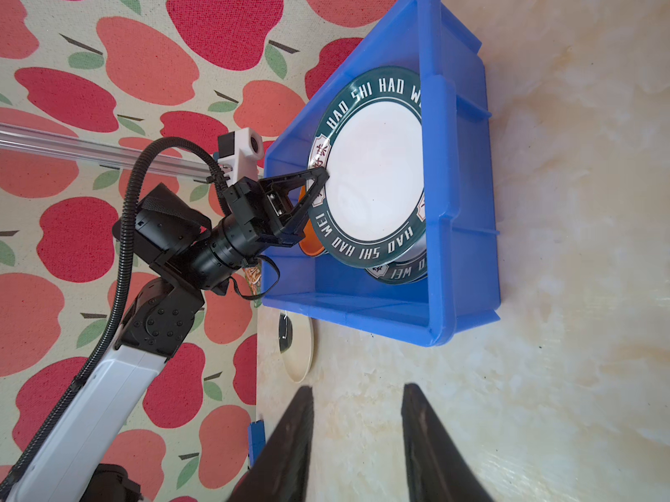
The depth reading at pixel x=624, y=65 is 16.4 cm.
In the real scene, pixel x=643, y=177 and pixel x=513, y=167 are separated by 8.1 cm, point to point.
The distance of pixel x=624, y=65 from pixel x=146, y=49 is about 58.6 cm.
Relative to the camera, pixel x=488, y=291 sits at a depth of 22.2 cm.
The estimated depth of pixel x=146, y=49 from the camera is 45.0 cm.
